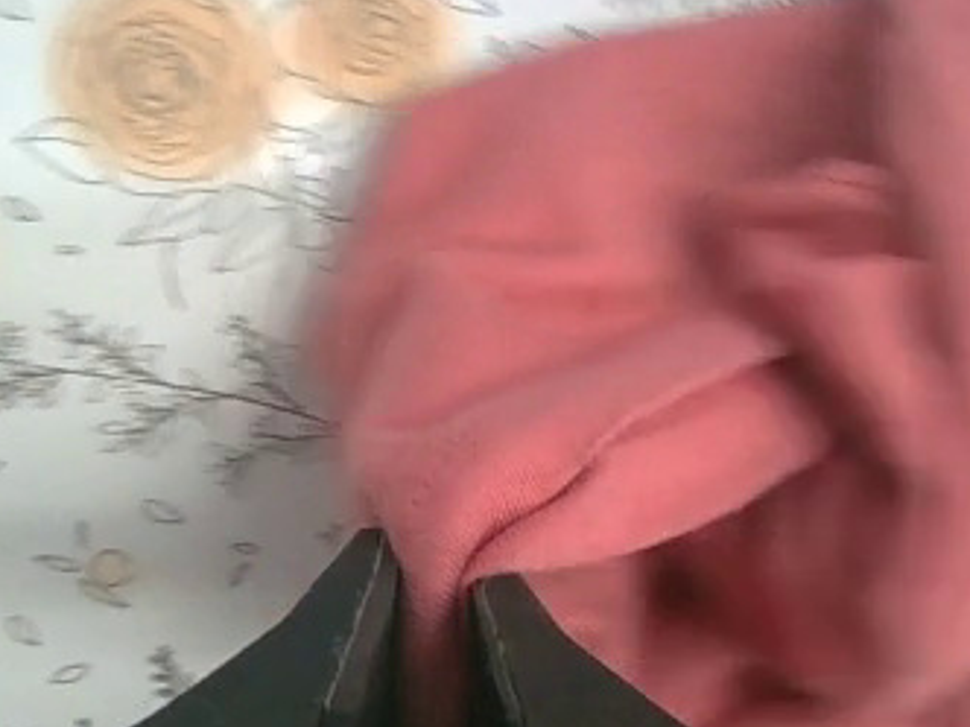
Quick one: lateral offset from the jaws to the red cloth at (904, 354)?
A. 8.8 centimetres to the right
B. 8.8 centimetres to the left
-> A.
would 3.8 centimetres of forward travel leave the gripper short of the red cloth
A. No
B. Yes
-> B.
